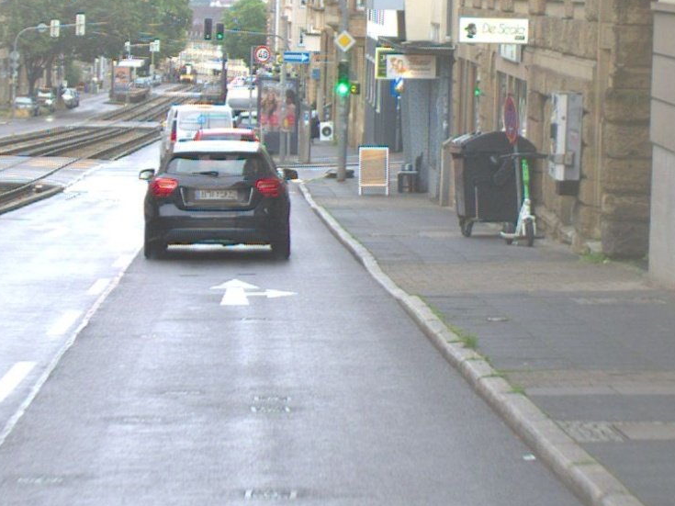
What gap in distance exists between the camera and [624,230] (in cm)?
3686

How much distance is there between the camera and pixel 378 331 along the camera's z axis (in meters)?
24.6

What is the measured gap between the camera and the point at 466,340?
22618mm

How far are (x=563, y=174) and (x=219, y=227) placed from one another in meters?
7.93

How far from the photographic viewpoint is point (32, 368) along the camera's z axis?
20120mm

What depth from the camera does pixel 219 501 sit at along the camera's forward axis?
1314 centimetres

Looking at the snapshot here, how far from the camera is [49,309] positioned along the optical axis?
88.0 feet

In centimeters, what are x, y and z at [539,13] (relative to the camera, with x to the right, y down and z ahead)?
(317, -373, 4942)

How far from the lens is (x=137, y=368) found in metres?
20.3

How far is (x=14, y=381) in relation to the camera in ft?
63.3

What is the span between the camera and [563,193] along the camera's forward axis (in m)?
43.6

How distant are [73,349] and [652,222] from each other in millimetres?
13900

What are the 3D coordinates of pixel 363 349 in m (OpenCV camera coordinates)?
(0.18, 0.68, 22.42)

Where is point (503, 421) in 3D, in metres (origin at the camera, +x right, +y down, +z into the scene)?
(0.90, 0.91, 17.14)

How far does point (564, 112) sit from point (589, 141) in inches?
251
